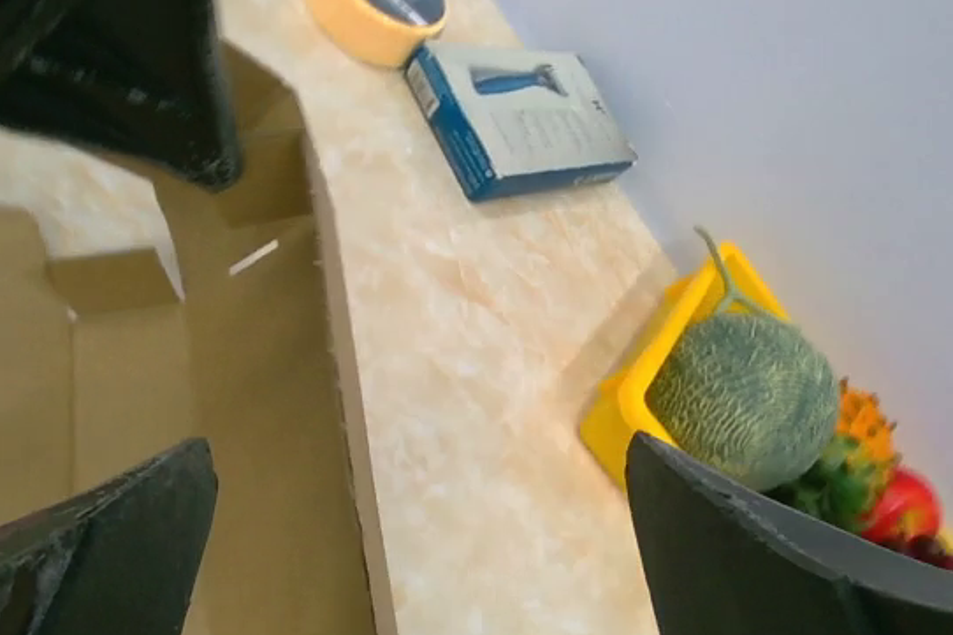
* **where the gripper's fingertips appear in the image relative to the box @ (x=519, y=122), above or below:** Below
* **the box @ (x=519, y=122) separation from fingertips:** 40.6 centimeters
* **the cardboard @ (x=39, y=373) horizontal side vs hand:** Left
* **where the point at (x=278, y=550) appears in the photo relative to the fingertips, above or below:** Below
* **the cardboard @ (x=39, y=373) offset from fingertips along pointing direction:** 9.5 centimeters
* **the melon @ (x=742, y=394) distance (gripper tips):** 32.5 centimeters
